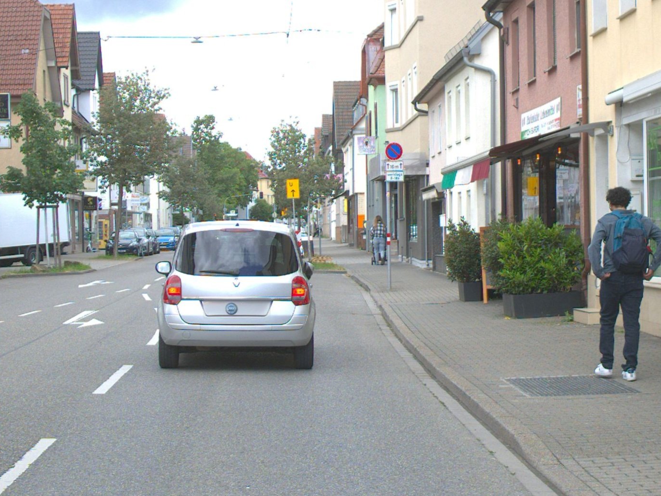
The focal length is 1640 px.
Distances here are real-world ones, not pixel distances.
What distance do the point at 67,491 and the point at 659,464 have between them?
12.0 ft

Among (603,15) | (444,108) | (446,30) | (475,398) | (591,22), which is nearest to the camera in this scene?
(475,398)

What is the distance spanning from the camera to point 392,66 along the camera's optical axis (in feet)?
242

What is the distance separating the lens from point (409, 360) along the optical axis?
1914cm

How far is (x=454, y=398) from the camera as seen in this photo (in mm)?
14865

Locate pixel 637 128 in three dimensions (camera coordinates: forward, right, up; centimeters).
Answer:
(2120, 394, 152)

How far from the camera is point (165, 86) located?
79.0 metres

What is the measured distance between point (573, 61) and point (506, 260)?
3584 millimetres

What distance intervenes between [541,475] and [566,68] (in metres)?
17.4

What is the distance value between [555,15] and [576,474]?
18.4 meters

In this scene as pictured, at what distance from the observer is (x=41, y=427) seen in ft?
40.5

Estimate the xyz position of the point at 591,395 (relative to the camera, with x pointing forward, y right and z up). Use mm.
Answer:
(14092, 2231, -1249)

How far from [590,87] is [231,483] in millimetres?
15988

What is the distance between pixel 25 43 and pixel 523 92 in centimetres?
4758

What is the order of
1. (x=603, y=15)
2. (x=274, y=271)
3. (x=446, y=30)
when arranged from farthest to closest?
(x=446, y=30) > (x=603, y=15) > (x=274, y=271)

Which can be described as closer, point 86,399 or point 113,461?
point 113,461

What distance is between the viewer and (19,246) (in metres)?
66.2

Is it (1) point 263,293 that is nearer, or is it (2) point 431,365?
(1) point 263,293

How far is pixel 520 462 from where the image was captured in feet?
35.8

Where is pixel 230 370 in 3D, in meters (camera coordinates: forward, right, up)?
(17.32, -1.06, -1.29)

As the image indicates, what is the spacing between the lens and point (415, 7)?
59.3 meters

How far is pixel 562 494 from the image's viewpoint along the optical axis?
9.47 m

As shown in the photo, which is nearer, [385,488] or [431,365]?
[385,488]
